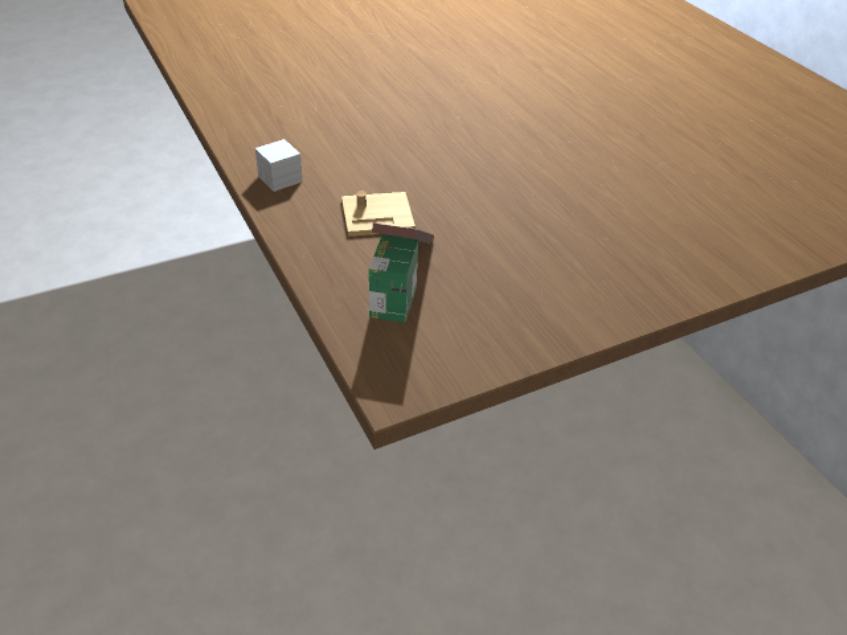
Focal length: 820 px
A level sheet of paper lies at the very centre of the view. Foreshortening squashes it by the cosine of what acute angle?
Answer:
Around 48°
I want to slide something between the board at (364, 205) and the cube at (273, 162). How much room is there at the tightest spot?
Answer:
Around 0.08 meters
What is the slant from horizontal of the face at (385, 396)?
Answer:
Around 0°
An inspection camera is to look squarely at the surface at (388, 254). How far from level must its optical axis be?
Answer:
Around 90°
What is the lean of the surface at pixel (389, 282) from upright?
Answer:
Around 0°
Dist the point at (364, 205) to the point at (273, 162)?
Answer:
Around 0.15 meters
